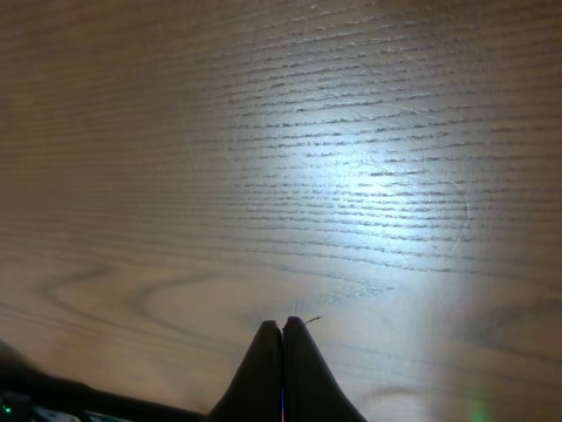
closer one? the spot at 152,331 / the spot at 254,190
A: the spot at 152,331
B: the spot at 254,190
B: the spot at 254,190
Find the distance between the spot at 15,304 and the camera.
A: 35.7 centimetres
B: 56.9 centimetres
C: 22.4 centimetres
A: 35.7 centimetres
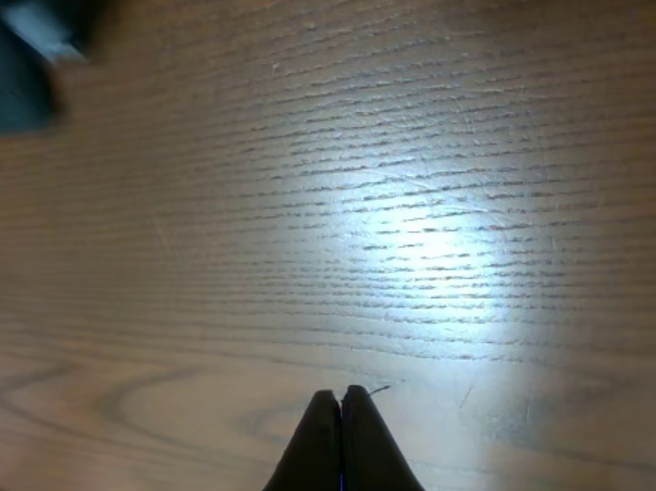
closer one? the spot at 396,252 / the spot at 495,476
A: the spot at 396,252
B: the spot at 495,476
A: the spot at 396,252
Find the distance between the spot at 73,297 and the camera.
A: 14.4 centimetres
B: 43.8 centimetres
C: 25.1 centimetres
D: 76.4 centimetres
C: 25.1 centimetres
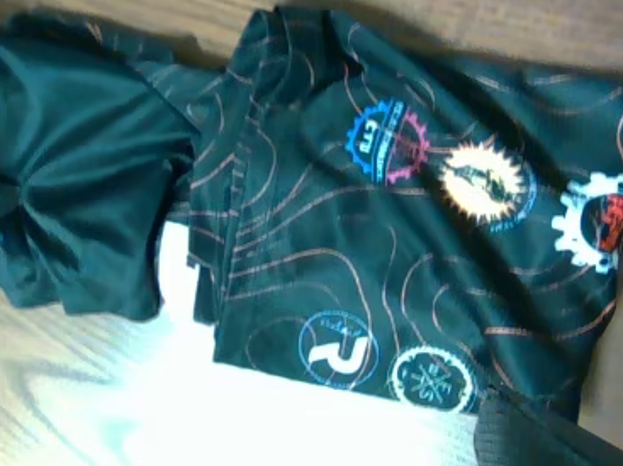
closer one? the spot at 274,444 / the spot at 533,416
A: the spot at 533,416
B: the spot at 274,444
A: the spot at 533,416
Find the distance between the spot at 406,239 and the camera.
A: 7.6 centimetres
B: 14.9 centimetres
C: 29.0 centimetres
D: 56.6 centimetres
C: 29.0 centimetres
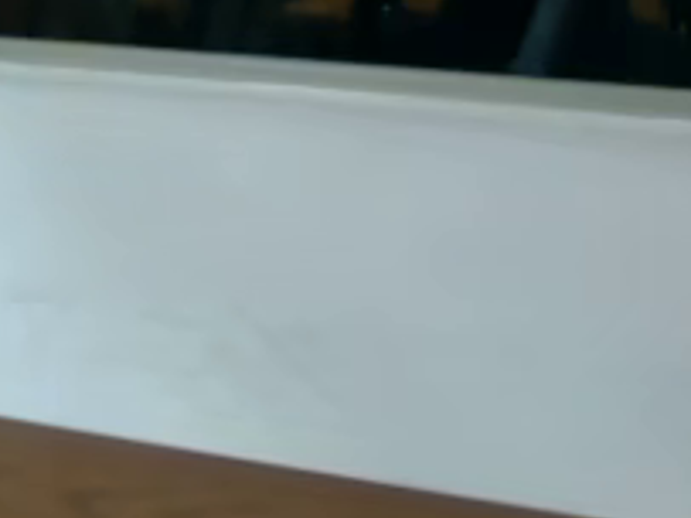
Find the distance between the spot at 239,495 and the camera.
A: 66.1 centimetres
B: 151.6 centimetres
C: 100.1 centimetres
C: 100.1 centimetres
